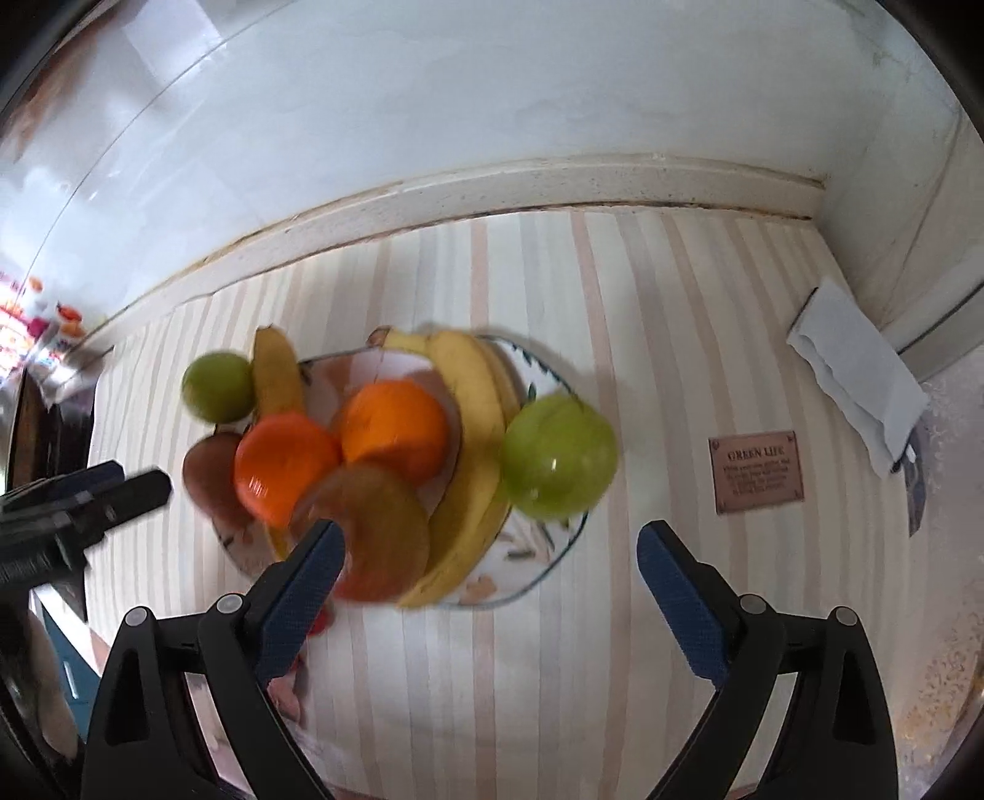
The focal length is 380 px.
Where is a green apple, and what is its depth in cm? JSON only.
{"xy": [558, 456], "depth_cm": 15.7}
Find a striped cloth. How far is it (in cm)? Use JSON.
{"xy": [665, 296], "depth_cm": 24.7}
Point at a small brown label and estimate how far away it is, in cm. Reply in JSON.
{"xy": [755, 471], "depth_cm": 20.2}
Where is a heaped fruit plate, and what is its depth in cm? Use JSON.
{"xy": [554, 554], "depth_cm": 18.7}
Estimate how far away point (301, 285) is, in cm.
31.3
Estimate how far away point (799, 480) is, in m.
0.19
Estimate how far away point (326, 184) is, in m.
0.26
